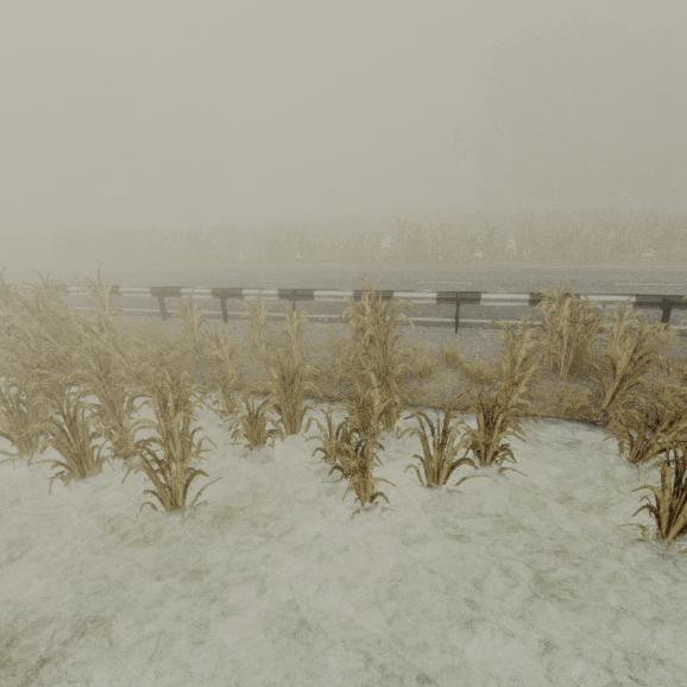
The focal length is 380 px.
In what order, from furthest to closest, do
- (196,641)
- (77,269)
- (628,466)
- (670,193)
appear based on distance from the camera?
(670,193) → (77,269) → (628,466) → (196,641)

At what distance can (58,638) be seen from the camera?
12.3 feet

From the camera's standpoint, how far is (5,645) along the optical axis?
3.72 m

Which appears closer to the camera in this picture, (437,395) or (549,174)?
(437,395)

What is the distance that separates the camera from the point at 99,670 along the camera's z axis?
349cm

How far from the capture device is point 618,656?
343 cm

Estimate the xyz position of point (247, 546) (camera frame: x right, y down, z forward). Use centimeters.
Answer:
(-116, 245, 465)

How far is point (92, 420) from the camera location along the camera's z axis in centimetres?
483

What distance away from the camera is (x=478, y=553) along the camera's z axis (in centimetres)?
443

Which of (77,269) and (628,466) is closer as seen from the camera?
(628,466)

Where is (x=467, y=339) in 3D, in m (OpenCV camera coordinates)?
(2.77, -0.10, 8.52)

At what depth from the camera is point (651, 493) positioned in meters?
5.08

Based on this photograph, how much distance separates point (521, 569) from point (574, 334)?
149 inches

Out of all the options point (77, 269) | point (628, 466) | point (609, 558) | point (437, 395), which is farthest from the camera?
point (77, 269)

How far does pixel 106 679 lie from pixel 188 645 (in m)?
0.68

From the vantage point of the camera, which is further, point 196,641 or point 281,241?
point 281,241

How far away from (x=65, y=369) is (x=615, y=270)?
53.6 feet
